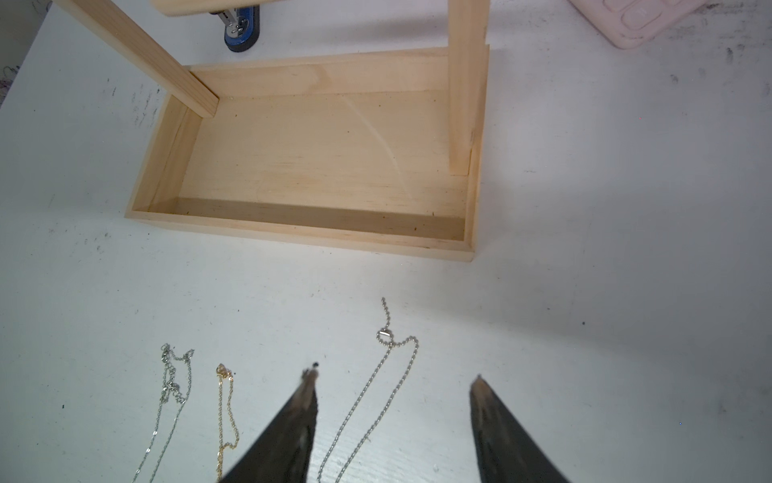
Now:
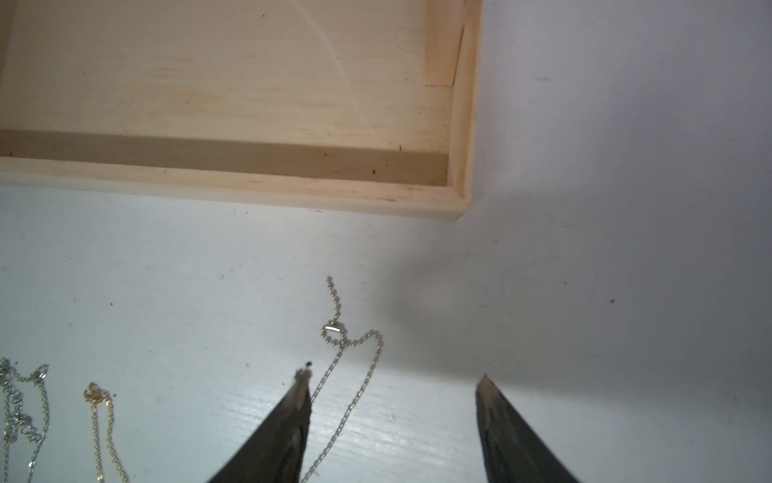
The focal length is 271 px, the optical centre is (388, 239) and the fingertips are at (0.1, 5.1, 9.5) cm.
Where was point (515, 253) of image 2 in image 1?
[512, 286]
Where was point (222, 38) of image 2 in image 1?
[322, 144]
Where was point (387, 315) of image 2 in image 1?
[422, 326]
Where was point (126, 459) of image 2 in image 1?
[238, 419]
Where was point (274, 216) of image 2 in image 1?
[348, 256]
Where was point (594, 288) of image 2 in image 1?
[570, 312]
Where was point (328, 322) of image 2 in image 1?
[381, 329]
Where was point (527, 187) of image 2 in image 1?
[520, 241]
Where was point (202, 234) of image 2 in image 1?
[300, 266]
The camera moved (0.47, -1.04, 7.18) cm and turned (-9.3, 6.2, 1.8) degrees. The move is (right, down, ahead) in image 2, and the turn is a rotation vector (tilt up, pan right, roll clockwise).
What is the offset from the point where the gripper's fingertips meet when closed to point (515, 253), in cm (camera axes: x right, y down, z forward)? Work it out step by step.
Same point in image 1: (512, 286)
Lens distortion: small
Without the rotation = (512, 286) rotated by (9.3, -6.2, -1.8) degrees = (477, 237)
Parallax in x = 477 - 515 = -38 px
Pixels from centre = 477 - 388 = 89 px
Depth = (focal length * move right - pixels from centre * move ahead) / parallax = (271 * 0.47 - 89 * 7.18) / (-38) = (127.37 - 639.02) / (-38) = -511.65 / (-38) = 13.5 cm
Right of the camera = (x - centre x) * depth / focal length = (515 - 388) * 13.5 / 271 = 6.3 cm
Down from the camera = (y - centre y) * depth / focal length = (253 - 239) * 13.5 / 271 = 0.7 cm
Offset = (right, down, depth) - fingertips = (6.3, 0.7, 13.5) - (0.1, 5.1, 9.5) = (6.2, -4.4, 4.0) cm
Between the fingers? no
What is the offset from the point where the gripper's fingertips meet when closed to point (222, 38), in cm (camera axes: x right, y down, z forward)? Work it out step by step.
Same point in image 1: (322, 144)
Lens distortion: small
Without the rotation = (322, 144) rotated by (9.3, -6.2, -1.8) degrees = (279, 89)
Parallax in x = 279 - 222 = 57 px
Pixels from centre = 279 - 388 = -109 px
Depth = (focal length * move right - pixels from centre * move ahead) / parallax = (271 * 0.47 - (-109) * 7.18) / 57 = (127.37 - (-782.62)) / 57 = 909.99 / 57 = 16.0 cm
Right of the camera: about -9.8 cm
Down from the camera: about -11.1 cm
Offset = (right, down, depth) - fingertips = (-9.8, -11.1, 16.0) - (0.1, 5.1, 9.5) = (-9.9, -16.2, 6.5) cm
Between the fingers? no
